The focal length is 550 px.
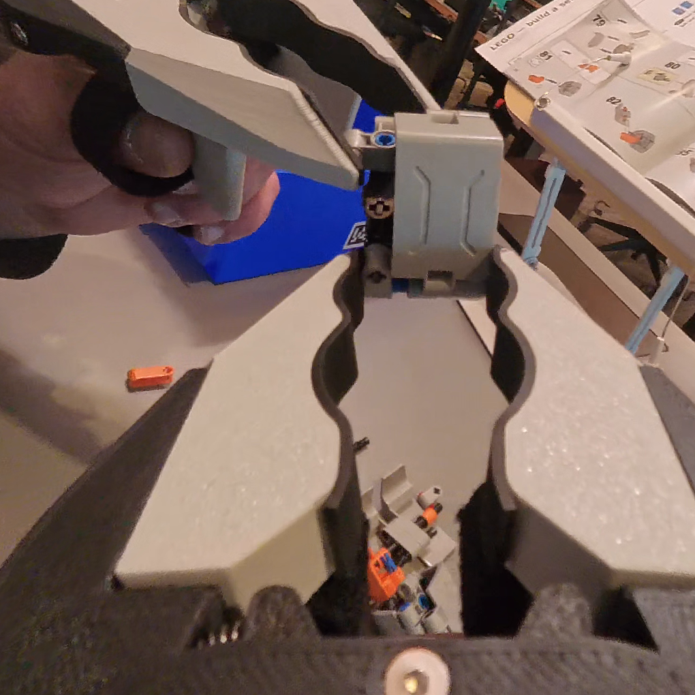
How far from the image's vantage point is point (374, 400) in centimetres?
38.0

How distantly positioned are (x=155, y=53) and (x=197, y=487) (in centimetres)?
11.2

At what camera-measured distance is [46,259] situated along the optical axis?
0.302 metres

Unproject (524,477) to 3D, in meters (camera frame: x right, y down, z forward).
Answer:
(0.024, 0.017, 0.072)

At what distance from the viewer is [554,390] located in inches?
3.35

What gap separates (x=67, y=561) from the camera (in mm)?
70

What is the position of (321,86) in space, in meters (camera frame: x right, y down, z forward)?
(-0.007, -0.084, 0.173)

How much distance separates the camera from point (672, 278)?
376mm

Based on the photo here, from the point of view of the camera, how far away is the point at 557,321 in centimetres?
9.9

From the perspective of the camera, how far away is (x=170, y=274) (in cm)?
40.2

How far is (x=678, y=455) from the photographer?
73mm

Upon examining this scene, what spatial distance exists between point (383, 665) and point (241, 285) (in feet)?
1.253

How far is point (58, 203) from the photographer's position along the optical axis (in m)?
0.244

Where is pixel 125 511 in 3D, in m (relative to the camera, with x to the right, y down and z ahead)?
(-0.027, 0.020, 0.075)
